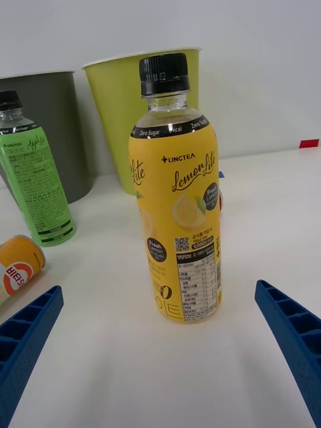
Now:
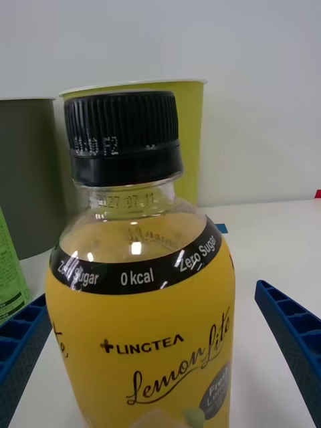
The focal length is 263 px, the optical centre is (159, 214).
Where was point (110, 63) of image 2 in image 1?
[117, 37]
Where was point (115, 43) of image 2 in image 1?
[121, 19]
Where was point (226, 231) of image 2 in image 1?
[222, 176]
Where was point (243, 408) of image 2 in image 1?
[233, 267]
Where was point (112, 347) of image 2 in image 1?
[166, 159]
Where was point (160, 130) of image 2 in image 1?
[181, 69]
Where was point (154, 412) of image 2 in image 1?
[183, 196]
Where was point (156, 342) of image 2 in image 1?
[184, 156]
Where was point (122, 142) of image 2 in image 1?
[166, 74]
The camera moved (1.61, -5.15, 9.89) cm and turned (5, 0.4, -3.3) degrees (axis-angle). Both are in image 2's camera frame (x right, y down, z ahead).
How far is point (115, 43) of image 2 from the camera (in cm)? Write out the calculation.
Same point in image 1: (121, 19)
Lens distortion: too large to triangulate
Depth ≈ 42.1 cm
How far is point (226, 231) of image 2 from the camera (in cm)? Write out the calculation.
Same point in image 1: (222, 176)
Lens distortion: small
With the camera's turn undone = (222, 176) rotated by (-5, -0.4, 3.3) degrees = (221, 203)
Parallax in y = 203 - 231 = -28 px
Pixels from centre = 203 - 214 = -11 px
Depth = (focal length * move down - pixels from centre * move ahead) / parallax = (263 * (-5.15) - (-11) * 9.89) / (-28) = (-1354.45 - (-108.79)) / (-28) = -1245.66 / (-28) = 44.5 cm
